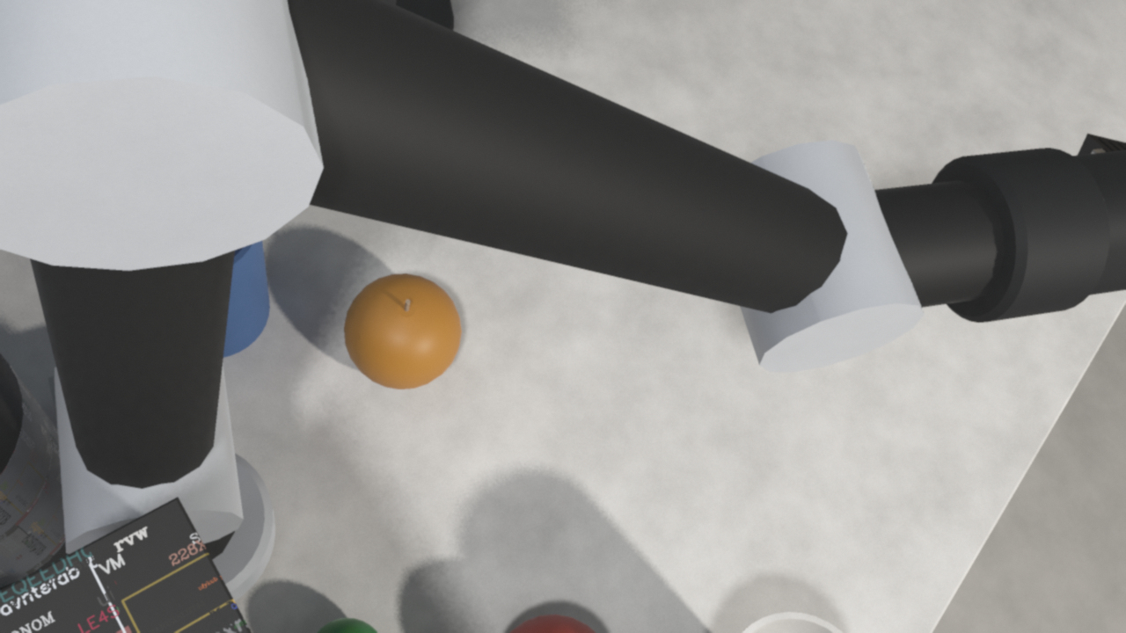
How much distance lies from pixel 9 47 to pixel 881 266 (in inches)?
11.85

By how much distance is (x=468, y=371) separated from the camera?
2.066 feet

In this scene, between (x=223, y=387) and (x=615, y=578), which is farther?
(x=615, y=578)

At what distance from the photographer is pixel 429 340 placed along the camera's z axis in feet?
1.880

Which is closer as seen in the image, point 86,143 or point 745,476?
point 86,143

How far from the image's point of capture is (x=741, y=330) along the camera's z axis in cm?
67.9

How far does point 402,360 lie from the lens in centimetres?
57.1

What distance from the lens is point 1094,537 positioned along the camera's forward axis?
135.3 cm

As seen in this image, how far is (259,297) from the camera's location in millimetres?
577

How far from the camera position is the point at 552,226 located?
275 mm

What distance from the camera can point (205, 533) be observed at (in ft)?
1.385

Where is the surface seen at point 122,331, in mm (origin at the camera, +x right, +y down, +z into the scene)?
(-110, 4, 265)

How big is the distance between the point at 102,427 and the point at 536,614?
1.015 ft

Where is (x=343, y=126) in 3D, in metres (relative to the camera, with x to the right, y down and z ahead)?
(-0.045, -0.039, 0.215)

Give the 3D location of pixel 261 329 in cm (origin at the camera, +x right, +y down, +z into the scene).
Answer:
(-17.4, 0.7, 61.0)

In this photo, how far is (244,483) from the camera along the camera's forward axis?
1.780 ft

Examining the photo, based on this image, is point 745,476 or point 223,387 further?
point 745,476

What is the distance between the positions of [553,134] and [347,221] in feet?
1.362

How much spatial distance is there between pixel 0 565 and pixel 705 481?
37.3 centimetres

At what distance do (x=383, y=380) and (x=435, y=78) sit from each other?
0.369m

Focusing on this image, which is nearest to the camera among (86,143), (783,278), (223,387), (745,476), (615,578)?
(86,143)

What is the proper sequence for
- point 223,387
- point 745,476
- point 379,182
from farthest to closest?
point 745,476 → point 223,387 → point 379,182

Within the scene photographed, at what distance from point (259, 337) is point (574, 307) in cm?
19.1
